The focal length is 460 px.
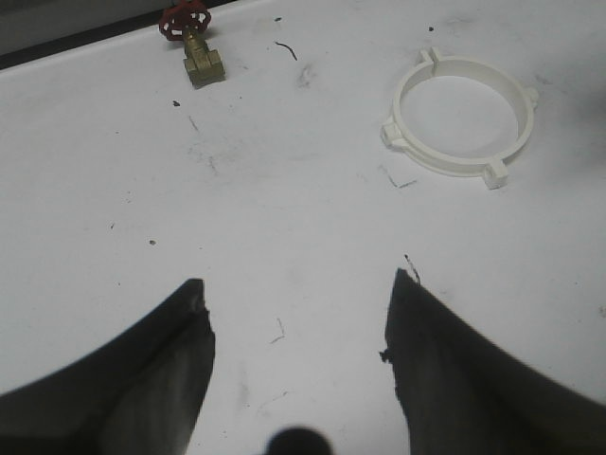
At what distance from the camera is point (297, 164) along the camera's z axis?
0.41 metres

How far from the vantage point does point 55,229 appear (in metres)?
0.39

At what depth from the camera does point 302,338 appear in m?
0.34

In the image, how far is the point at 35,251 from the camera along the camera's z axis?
378 mm

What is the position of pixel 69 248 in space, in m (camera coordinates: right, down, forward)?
(-0.189, 0.034, 0.379)

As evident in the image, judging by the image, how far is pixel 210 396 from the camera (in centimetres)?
32.3

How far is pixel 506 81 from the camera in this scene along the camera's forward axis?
43.4 centimetres

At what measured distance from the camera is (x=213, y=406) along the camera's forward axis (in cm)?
32.1

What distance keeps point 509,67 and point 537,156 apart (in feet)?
0.34

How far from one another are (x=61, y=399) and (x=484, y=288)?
338 mm

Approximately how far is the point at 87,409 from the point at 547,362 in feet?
1.13

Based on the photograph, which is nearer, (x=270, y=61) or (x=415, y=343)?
(x=415, y=343)

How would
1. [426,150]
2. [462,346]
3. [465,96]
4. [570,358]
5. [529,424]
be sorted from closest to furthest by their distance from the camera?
[529,424]
[462,346]
[570,358]
[426,150]
[465,96]

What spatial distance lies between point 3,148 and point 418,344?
0.45 metres

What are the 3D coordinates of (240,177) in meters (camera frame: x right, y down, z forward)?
(-0.056, -0.025, 0.406)

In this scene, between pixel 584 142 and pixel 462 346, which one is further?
pixel 584 142

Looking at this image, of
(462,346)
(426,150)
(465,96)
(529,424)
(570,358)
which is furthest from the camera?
(465,96)

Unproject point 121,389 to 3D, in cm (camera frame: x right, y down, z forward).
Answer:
(-2.7, 2.8, 7.1)

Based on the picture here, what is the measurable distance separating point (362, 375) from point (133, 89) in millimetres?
336

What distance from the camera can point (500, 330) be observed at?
341 millimetres

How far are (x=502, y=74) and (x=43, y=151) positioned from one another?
1.394ft

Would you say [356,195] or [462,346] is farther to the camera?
[356,195]

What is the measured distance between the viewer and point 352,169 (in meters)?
0.41
